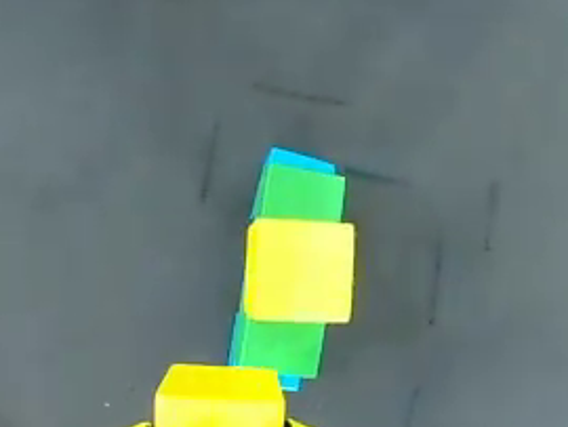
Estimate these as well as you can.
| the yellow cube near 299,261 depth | 0.131 meters |
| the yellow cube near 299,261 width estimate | 0.032 meters |
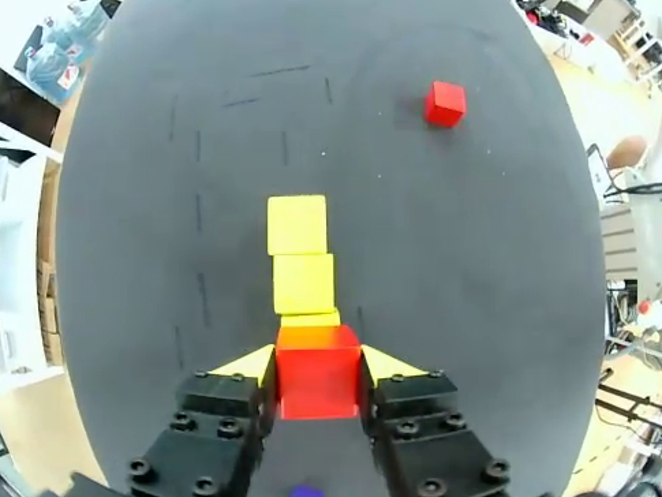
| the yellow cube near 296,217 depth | 0.149 meters |
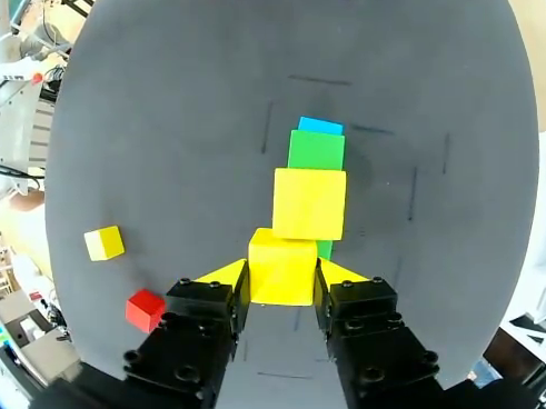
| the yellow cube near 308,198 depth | 0.098 meters |
